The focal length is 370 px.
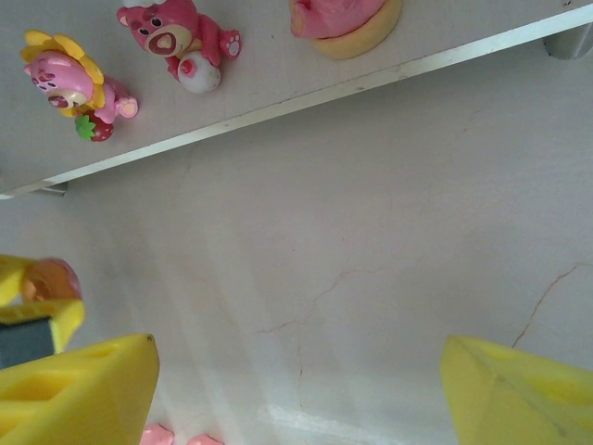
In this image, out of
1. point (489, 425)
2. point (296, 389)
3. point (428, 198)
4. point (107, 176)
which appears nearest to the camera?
point (489, 425)

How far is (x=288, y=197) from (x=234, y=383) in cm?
14.9

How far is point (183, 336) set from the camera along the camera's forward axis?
0.307 meters

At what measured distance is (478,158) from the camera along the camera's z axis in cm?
21.1

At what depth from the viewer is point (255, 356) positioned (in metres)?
0.274

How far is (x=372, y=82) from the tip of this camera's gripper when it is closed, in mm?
142

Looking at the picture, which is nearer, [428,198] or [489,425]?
[489,425]

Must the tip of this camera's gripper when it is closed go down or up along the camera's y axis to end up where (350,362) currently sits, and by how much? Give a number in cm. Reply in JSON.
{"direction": "down", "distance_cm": 5.9}

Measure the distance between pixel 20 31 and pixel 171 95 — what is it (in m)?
0.213

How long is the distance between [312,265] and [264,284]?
4.2 cm

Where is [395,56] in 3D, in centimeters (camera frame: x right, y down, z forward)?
(4.7, -7.8, 17.0)

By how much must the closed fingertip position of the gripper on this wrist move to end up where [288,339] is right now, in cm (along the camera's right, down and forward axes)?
(-0.6, 5.1, 16.8)

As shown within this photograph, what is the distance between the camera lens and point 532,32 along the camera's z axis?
15.1 centimetres

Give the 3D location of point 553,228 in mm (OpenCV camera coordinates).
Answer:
(138, 3, 192)

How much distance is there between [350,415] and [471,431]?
0.585 feet

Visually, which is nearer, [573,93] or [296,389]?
[573,93]

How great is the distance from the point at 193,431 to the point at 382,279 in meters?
0.205

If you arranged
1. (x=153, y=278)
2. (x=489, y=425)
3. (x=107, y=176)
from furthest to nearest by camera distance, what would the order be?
1. (x=107, y=176)
2. (x=153, y=278)
3. (x=489, y=425)

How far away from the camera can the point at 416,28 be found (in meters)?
0.167

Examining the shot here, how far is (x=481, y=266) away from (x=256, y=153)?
17.5 cm

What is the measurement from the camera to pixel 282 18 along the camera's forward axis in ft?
0.655

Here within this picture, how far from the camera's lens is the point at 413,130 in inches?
8.99

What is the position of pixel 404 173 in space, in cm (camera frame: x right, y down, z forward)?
(6.9, -3.1, 23.0)

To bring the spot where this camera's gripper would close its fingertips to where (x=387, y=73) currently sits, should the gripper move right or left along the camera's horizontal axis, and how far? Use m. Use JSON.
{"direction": "right", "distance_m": 0.044}

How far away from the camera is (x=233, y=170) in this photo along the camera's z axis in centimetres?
29.2

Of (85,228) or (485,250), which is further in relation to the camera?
(85,228)

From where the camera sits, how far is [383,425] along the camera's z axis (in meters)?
0.229
